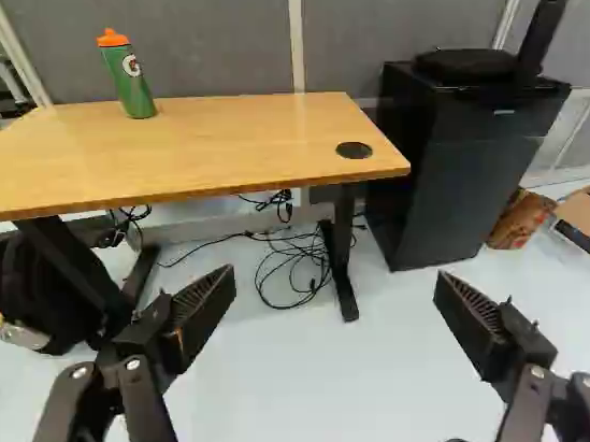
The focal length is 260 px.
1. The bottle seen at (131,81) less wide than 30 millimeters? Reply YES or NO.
NO
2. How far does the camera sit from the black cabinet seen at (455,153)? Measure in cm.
approx. 83.0 centimeters
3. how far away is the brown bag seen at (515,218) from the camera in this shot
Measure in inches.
approx. 48.0 inches
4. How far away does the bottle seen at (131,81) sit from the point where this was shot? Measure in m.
approx. 0.694 meters
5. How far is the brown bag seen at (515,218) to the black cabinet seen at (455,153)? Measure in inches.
approx. 25.6 inches
